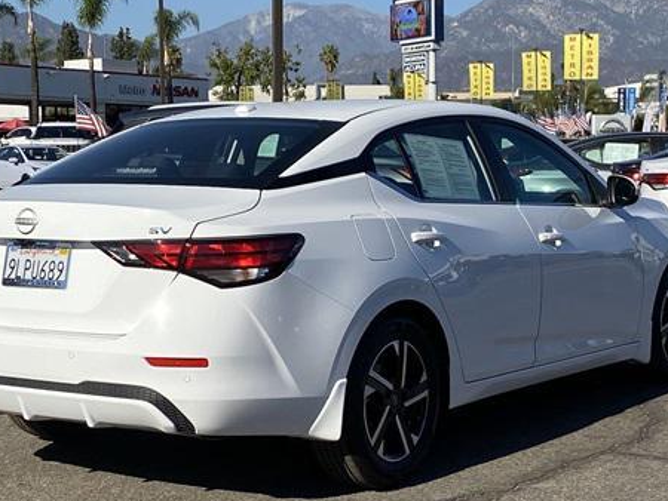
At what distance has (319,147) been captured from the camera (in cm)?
533

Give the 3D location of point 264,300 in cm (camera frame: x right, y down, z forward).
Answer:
(-25, 18, 467)

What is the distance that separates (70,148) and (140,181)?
3448 centimetres

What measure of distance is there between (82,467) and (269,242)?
1.61m

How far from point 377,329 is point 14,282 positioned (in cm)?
143

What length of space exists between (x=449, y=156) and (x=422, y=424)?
4.19 feet

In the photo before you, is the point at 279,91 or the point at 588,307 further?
the point at 279,91

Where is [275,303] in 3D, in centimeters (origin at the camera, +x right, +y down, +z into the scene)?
(-22, 19, 469)

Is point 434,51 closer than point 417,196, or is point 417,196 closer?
point 417,196

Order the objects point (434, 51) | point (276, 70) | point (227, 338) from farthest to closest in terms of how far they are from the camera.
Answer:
point (434, 51) → point (276, 70) → point (227, 338)

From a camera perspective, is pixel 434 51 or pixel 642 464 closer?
pixel 642 464

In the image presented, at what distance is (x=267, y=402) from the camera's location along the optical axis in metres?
4.72

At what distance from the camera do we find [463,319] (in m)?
5.58

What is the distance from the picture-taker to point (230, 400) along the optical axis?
183 inches

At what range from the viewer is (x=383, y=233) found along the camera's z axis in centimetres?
522

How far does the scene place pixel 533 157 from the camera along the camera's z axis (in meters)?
6.58

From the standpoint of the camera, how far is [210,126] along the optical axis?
5.77m

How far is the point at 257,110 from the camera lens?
5.97 metres

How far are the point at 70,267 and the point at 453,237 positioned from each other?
1692 millimetres

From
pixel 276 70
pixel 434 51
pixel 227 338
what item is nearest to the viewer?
pixel 227 338

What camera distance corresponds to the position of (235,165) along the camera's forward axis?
524cm

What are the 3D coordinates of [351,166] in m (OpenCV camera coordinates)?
(0.07, -0.35, 5.35)

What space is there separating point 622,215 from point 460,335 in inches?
72.0
